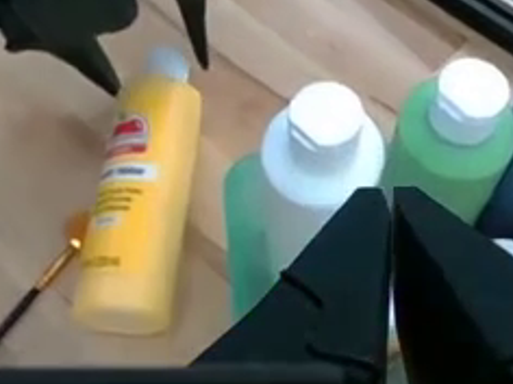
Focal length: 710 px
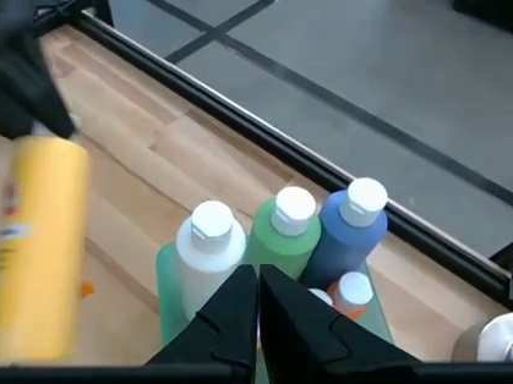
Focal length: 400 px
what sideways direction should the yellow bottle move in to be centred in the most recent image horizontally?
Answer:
Right
